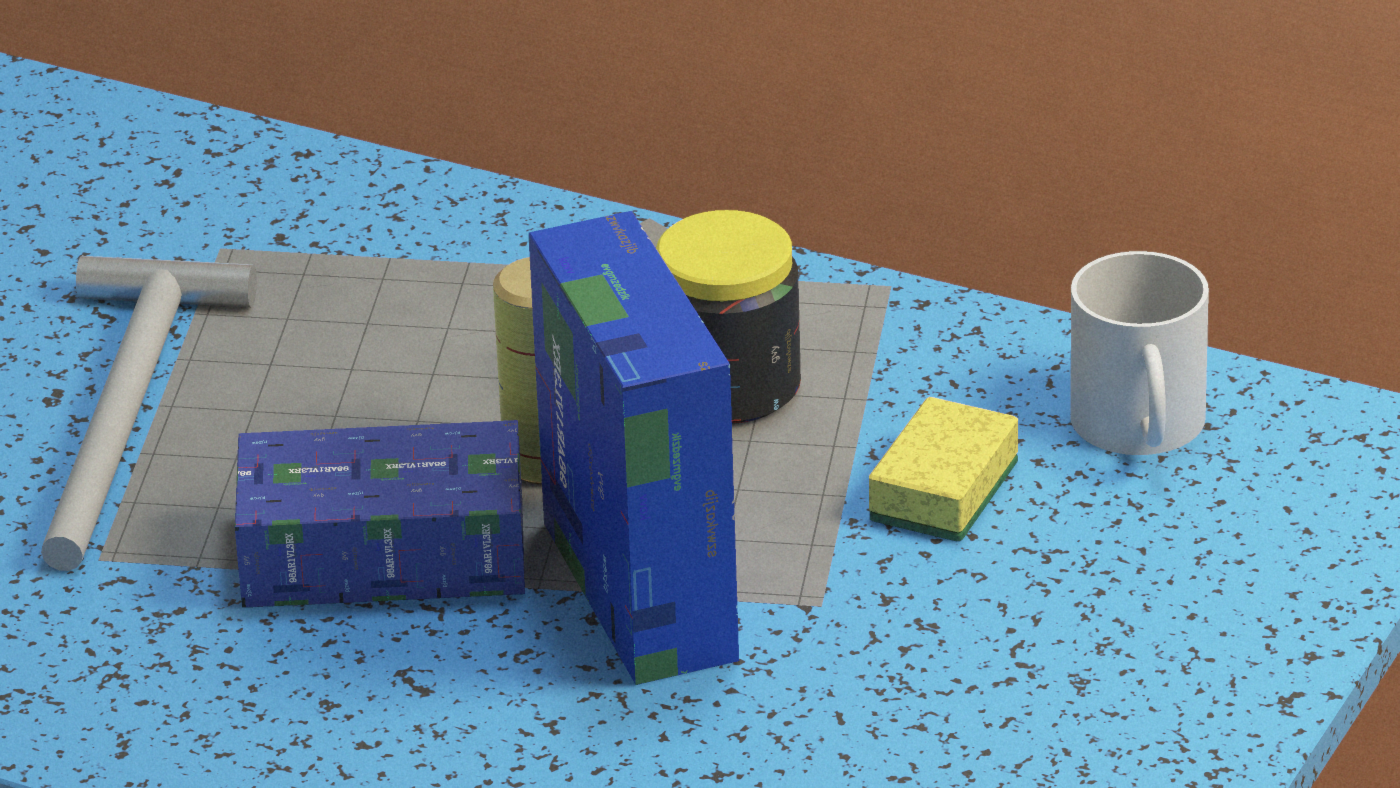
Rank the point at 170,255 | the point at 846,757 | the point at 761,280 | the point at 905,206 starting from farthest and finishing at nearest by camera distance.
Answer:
1. the point at 905,206
2. the point at 170,255
3. the point at 761,280
4. the point at 846,757

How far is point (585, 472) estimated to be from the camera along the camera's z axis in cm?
338.2

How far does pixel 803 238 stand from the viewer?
4.12 meters

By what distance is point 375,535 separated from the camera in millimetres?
3422

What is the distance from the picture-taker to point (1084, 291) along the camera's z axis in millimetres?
3557

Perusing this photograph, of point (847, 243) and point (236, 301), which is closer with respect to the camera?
point (236, 301)

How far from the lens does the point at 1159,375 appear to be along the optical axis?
348.6cm

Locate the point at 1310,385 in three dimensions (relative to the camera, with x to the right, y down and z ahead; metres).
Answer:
(0.372, -0.005, 3.606)

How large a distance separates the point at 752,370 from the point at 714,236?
0.277 ft

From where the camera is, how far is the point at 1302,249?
392.6 centimetres

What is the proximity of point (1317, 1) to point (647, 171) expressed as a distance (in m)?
0.56

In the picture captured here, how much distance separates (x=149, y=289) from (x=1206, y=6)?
720mm

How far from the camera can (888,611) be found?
3427 millimetres

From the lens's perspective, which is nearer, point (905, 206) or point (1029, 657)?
point (1029, 657)

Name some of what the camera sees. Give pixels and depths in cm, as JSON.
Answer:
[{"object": "sponge", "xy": [943, 469], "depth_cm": 348.6}, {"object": "mug", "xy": [1138, 352], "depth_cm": 350.8}]

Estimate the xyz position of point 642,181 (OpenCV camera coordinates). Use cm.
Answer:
(-4.0, -14.9, 415.6)

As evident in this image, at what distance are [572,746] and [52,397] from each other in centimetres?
48.7

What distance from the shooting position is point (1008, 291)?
159.78 inches
